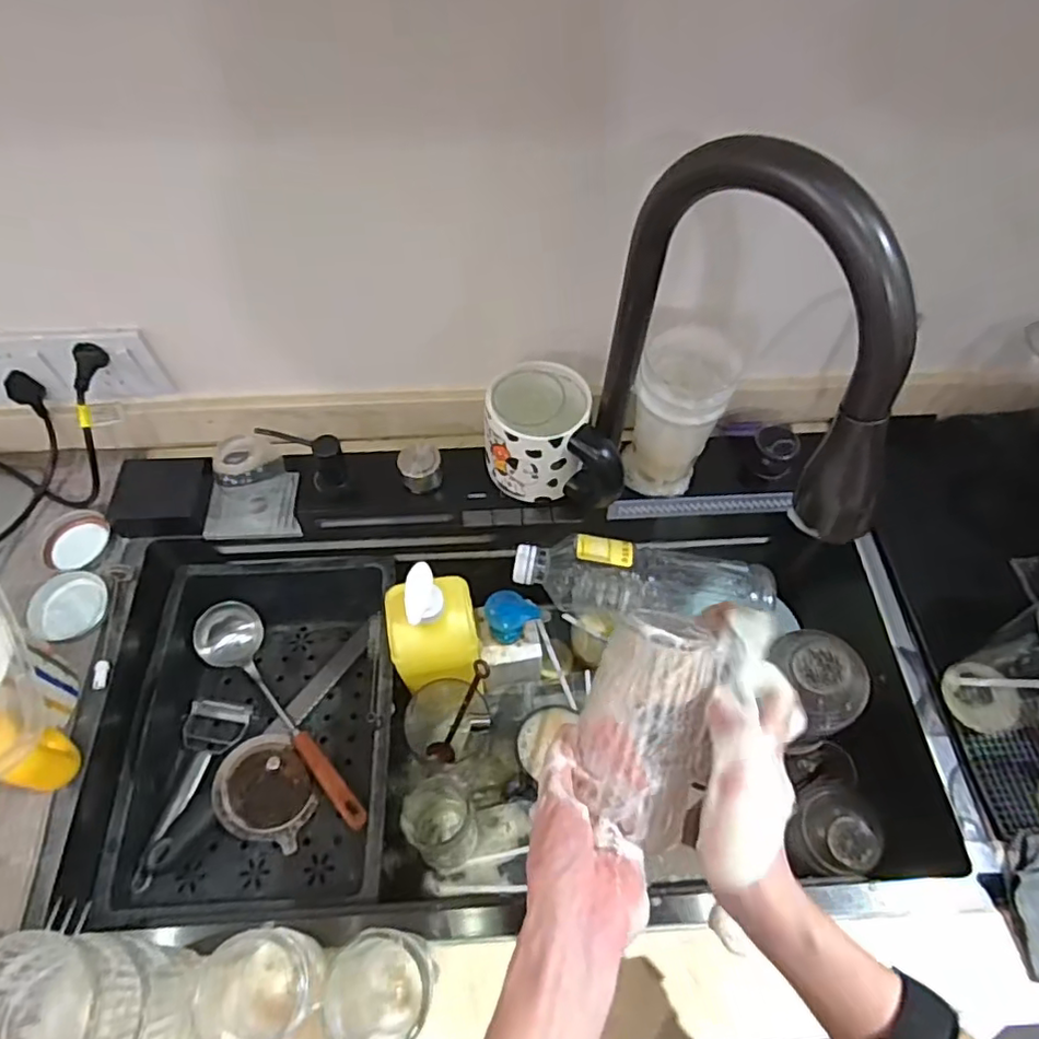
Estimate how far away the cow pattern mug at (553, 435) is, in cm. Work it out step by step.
Endpoints: (551, 362), (551, 503)
Actual span: about 13.6 cm
Span in the image = 503 - 362 = 141 px
Focal length: about 650 px
Distance from the camera = focal length * actual span / span in the image = 650 * 13.6 / 141 = 62.7 cm
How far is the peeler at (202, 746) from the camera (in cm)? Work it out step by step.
Endpoints: (207, 698), (142, 892)
Actual span: about 19.7 cm
Span in the image = sqrt((207 - 142)^2 + (892 - 698)^2) = 205 px
Distance from the camera = focal length * actual span / span in the image = 650 * 19.7 / 205 = 62.5 cm
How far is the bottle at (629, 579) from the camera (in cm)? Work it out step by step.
Endpoints: (512, 572), (773, 577)
Actual span: about 26.6 cm
Span in the image = sqrt((773 - 512)^2 + (577 - 572)^2) = 261 px
Distance from the camera = focal length * actual span / span in the image = 650 * 26.6 / 261 = 66.2 cm
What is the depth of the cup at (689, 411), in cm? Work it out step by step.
Endpoints: (710, 328), (637, 493)
Actual span: about 17.0 cm
Span in the image = sqrt((710 - 637)^2 + (493 - 328)^2) = 180 px
Distance from the camera = focal length * actual span / span in the image = 650 * 17.0 / 180 = 61.4 cm
